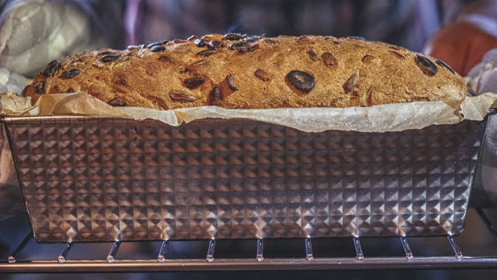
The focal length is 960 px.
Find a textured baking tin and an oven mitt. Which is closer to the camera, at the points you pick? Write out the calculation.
Textured baking tin: pixel (237, 178), depth ≈ 55.9 cm
Oven mitt: pixel (3, 72), depth ≈ 62.2 cm
Depths: 55.9 < 62.2
Answer: textured baking tin
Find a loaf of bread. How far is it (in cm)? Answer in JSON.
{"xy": [253, 75], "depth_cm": 59.3}
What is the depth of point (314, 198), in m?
0.563
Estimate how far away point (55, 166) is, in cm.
56.1
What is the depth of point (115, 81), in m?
0.596
